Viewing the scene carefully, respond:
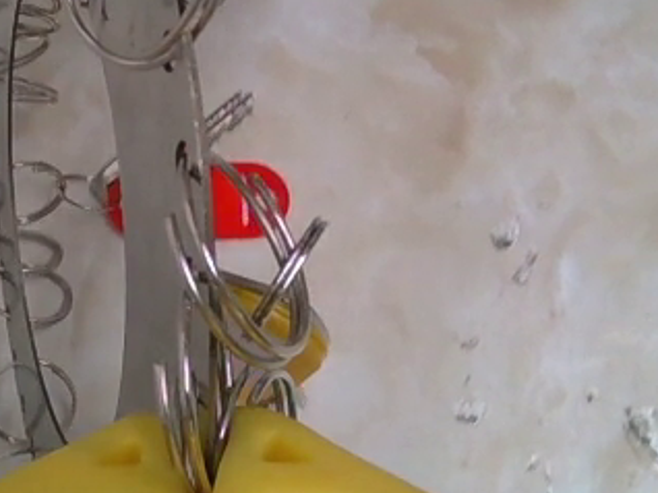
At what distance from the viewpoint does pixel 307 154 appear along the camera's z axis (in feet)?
0.75

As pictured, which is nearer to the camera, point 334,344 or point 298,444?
point 298,444

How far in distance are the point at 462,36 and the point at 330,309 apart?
94mm

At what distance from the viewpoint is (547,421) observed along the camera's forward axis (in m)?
0.20

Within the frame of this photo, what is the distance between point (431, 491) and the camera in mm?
198

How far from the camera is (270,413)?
90 millimetres

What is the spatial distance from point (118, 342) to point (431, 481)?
0.08 metres

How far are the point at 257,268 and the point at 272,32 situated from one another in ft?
0.25

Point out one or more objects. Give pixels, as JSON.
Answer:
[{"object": "keyring", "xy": [145, 135]}]

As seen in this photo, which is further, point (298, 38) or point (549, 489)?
point (298, 38)

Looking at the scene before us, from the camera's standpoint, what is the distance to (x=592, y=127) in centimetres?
23.6

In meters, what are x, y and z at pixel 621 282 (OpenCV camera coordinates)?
(0.072, 0.008, 0.220)

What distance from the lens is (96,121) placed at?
0.23 m

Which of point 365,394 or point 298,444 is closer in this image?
point 298,444

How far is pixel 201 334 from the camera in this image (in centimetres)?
8.8

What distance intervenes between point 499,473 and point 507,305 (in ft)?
0.13

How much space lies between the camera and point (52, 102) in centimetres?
22.9

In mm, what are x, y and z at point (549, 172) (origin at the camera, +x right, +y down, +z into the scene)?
(58, -20, 230)
